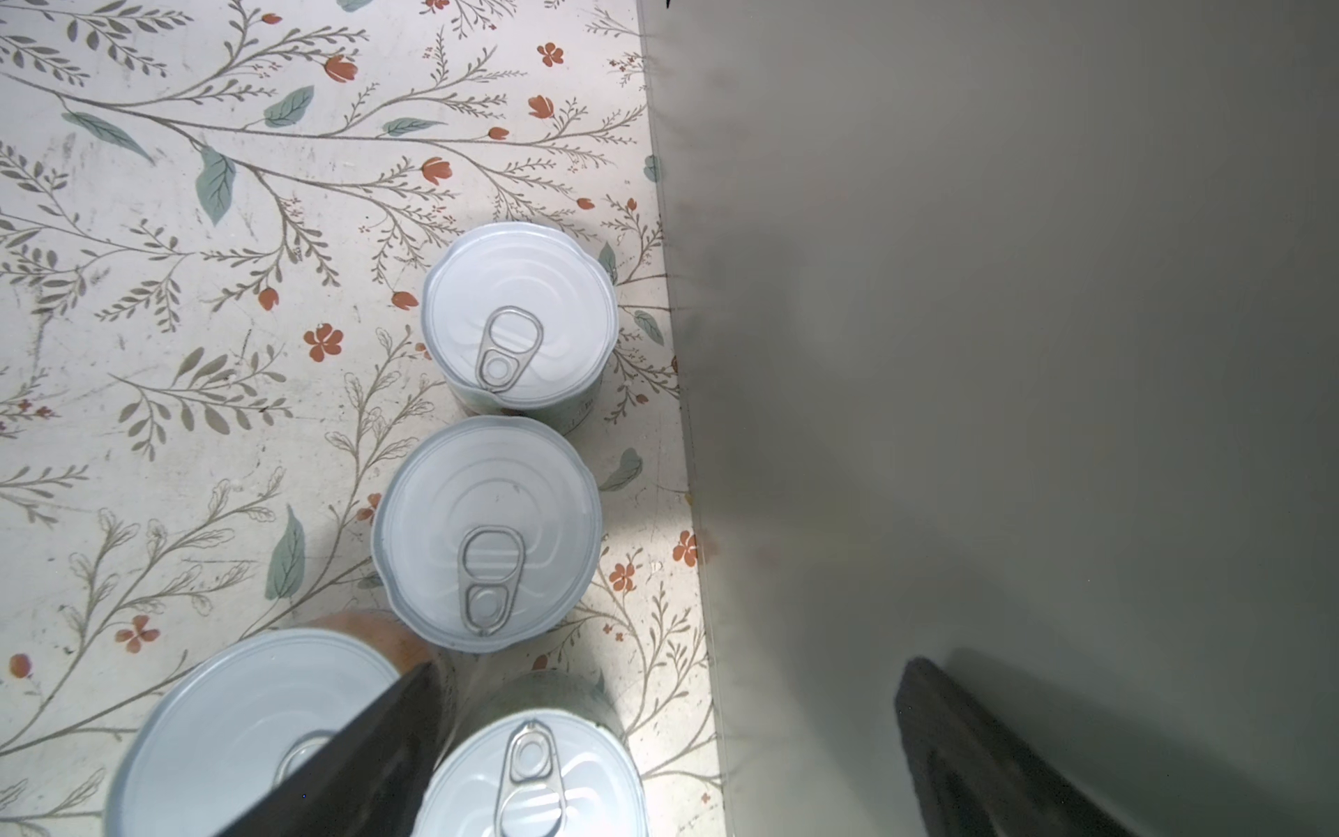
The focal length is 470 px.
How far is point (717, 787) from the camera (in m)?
0.21
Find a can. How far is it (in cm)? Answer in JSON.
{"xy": [518, 294], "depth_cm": 18.8}
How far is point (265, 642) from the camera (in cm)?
13.8
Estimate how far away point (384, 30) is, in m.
0.27
